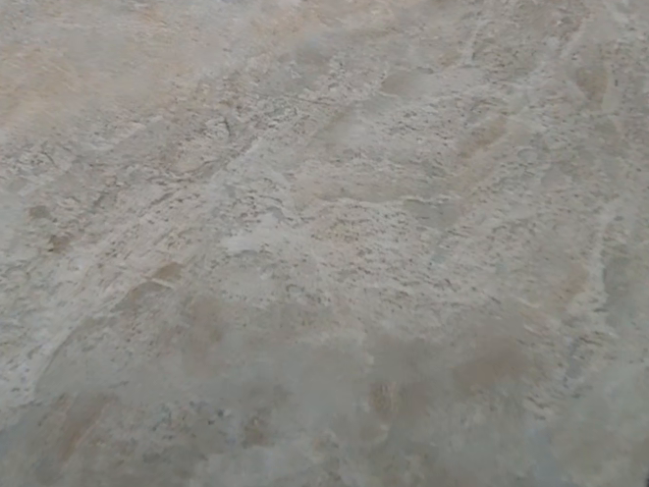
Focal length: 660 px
Tell me if the surface at (536,428) is nearer to the camera than 30 cm.
[a] Yes
[b] No
[a]
Depth of the surface at (31,346) from the viewer?
[a] 34 cm
[b] 18 cm
[b]
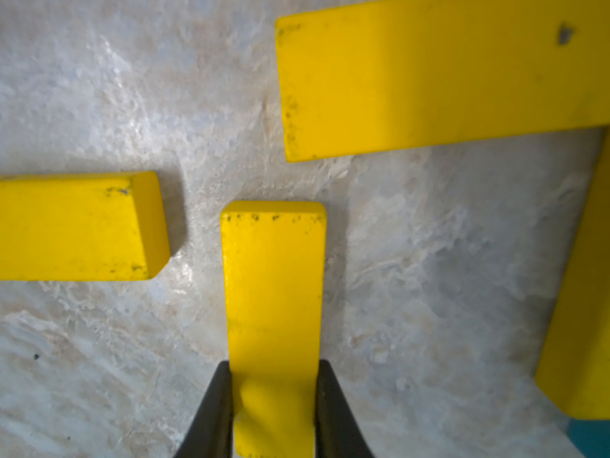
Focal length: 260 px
Tell me if the surface at (22,250) is nearer to the camera than 4 cm.
[a] Yes
[b] No
[b]
Depth of the surface at (15,424) from the viewer?
[a] 11 cm
[b] 22 cm
[c] 43 cm
[a]
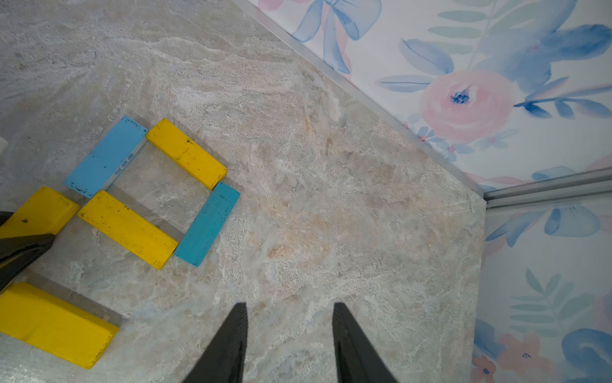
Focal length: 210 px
Tell me if the surface at (127,82) is nearer to the camera than 10 cm.
[a] No
[b] Yes
[a]
Depth of the surface at (186,102) from the viewer?
[a] 15 cm
[b] 28 cm
[b]
